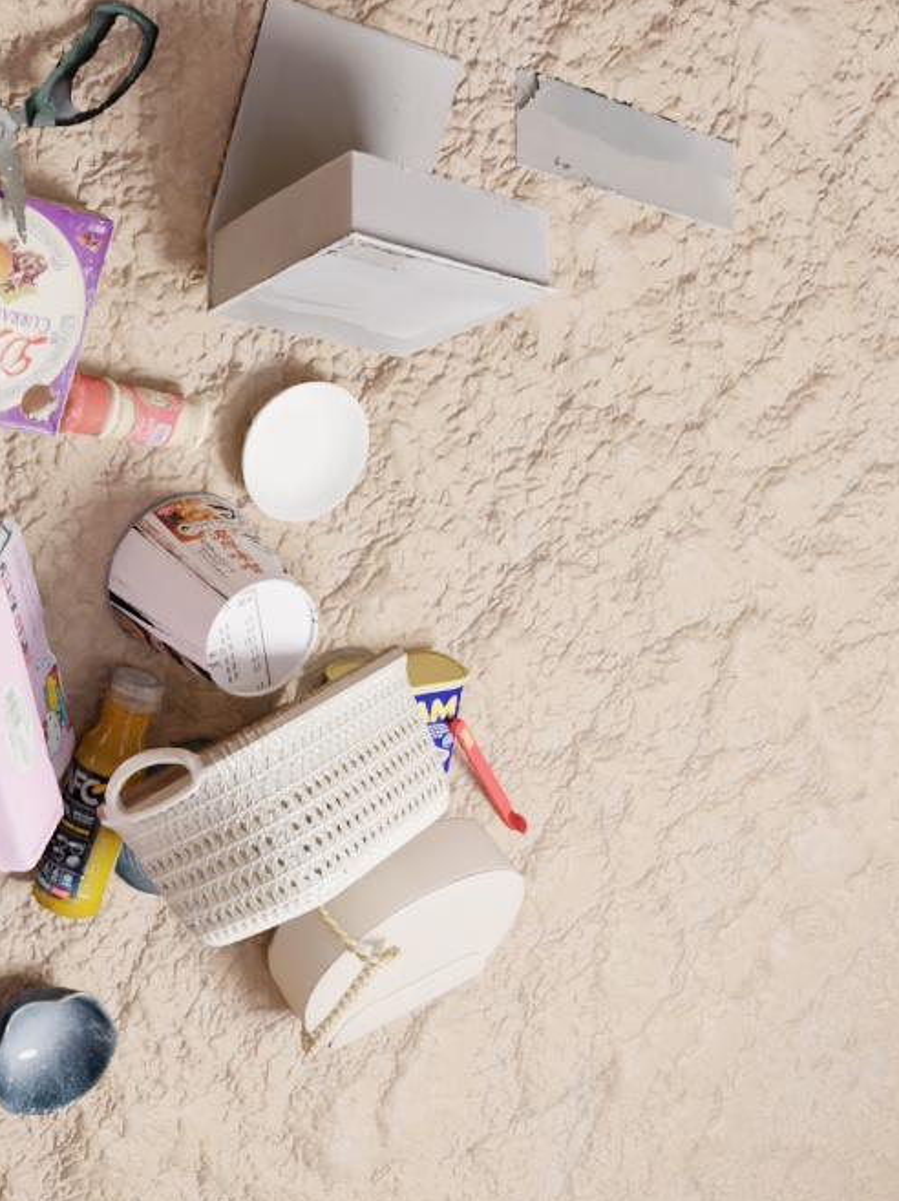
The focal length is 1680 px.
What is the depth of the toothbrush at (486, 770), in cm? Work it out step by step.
Edges: (450, 719), (521, 834)
True span across the line of sight ≈ 11.2 cm
Span in pixels = √((521 − 450)² + (834 − 719)²) = 135 px
Depth = focal length × true span ÷ span in pixels = 1680 × 11.2 ÷ 135 = 139.4 cm
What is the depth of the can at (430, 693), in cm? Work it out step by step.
Edges: (325, 664), (453, 756)
True span across the line of sight ≈ 12.6 cm
Span in pixels = √((453 − 325)² + (756 − 664)²) = 158 px
Depth = focal length × true span ÷ span in pixels = 1680 × 12.6 ÷ 158 = 134.0 cm
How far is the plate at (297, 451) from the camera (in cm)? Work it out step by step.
Edges: (305, 381), (305, 522)
True span across the line of sight ≈ 10.1 cm
Span in pixels = 522 − 381 = 141 px
Depth = focal length × true span ÷ span in pixels = 1680 × 10.1 ÷ 141 = 120.3 cm
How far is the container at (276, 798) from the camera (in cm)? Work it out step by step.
Edges: (140, 867), (436, 747)
True span across the line of sight ≈ 22.4 cm
Span in pixels = √((436 − 140)² + (867 − 747)²) = 319 px
Depth = focal length × true span ÷ span in pixels = 1680 × 22.4 ÷ 319 = 118.0 cm
